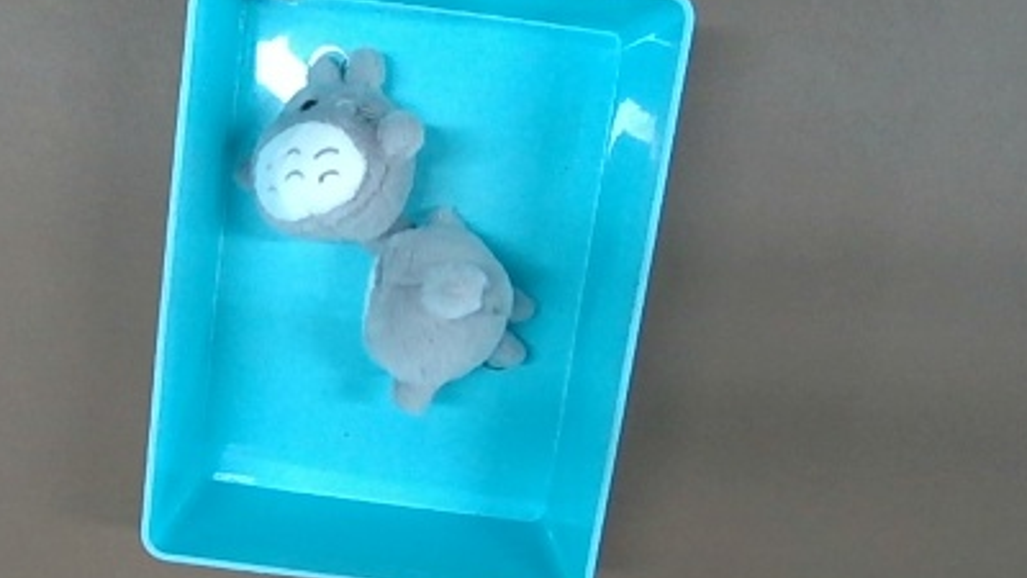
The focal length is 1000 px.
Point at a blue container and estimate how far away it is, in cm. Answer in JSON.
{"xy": [288, 471], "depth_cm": 62.9}
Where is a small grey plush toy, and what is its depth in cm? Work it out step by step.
Position in the image: (442, 304)
Endpoints: (366, 346), (504, 273)
Size in pixels = √((504 − 366)² + (346 − 273)²) = 156 px
Actual size ≈ 8.5 cm
Depth = focal length × actual size / size in pixels = 1000 × 8.5 / 156 = 54.5 cm
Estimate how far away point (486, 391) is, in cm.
61.5
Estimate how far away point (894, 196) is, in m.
0.586
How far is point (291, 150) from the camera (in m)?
0.525
